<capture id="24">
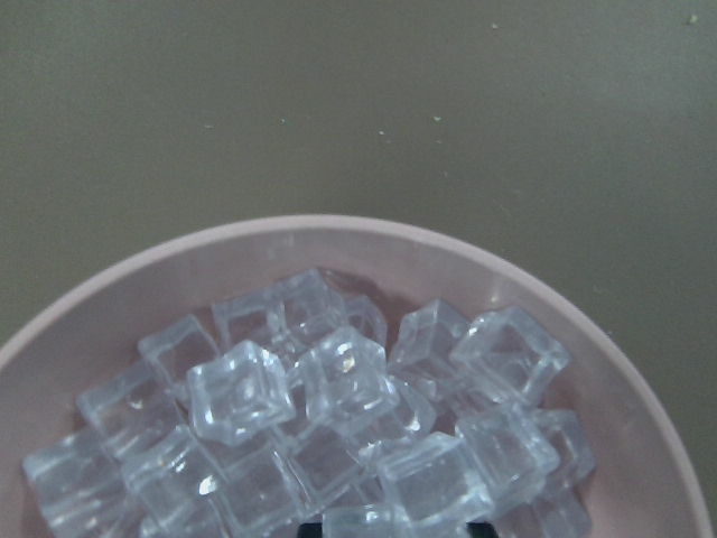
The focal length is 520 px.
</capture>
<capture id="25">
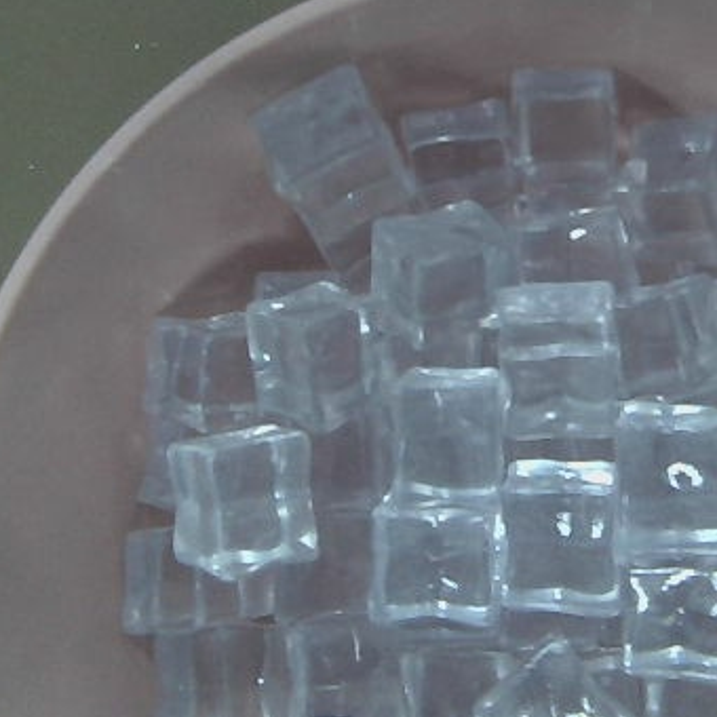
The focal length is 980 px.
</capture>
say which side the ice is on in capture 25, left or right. left
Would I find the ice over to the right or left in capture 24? left
